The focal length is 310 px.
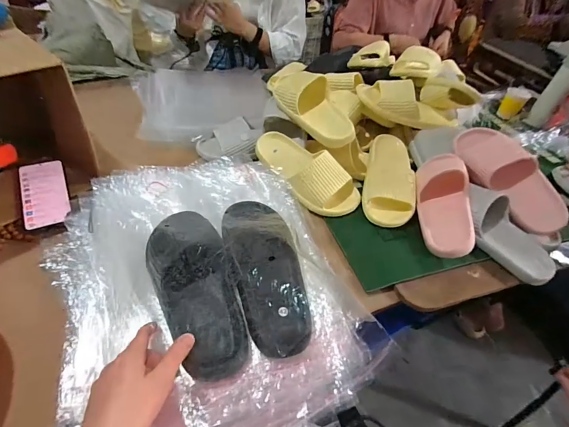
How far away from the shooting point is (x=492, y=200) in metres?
0.600

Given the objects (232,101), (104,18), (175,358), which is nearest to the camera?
(175,358)

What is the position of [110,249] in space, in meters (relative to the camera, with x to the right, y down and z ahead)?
(-0.269, 0.056, 0.484)

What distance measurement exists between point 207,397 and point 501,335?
131.2 centimetres

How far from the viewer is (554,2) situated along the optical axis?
1.636 metres

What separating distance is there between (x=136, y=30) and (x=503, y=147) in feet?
8.683

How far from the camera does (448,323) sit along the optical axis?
4.509 feet

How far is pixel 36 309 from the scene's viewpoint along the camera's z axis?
525mm

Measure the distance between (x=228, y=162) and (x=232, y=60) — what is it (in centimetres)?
81.2

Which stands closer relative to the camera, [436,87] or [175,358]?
[175,358]

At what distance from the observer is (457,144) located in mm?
707

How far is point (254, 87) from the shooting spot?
1.361 meters

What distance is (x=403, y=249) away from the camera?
594 mm

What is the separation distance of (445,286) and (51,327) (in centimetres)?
68.4

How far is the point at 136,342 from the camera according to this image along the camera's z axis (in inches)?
13.85

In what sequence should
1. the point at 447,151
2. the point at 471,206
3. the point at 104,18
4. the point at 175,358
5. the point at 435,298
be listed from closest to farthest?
the point at 175,358, the point at 435,298, the point at 471,206, the point at 447,151, the point at 104,18

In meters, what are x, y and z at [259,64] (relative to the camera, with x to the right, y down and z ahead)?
(-0.103, -0.604, 1.272)

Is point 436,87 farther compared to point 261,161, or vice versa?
point 436,87

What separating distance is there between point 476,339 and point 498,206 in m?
0.968

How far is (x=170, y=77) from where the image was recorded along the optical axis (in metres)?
1.001

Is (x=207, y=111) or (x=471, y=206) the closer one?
(x=471, y=206)

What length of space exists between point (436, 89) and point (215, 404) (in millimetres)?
783

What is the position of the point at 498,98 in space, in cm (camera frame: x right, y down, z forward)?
(84.0, -45.1, 122.7)
